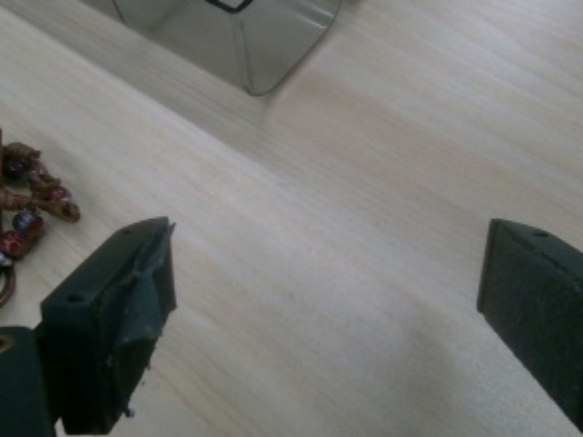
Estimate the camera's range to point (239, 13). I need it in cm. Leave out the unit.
11.5
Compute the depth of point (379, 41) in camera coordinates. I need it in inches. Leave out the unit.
6.7
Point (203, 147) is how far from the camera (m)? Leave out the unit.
0.151
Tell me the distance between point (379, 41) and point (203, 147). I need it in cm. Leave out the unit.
8.2
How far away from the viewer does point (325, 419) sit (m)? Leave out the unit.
0.115
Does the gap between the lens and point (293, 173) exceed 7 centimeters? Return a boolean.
True
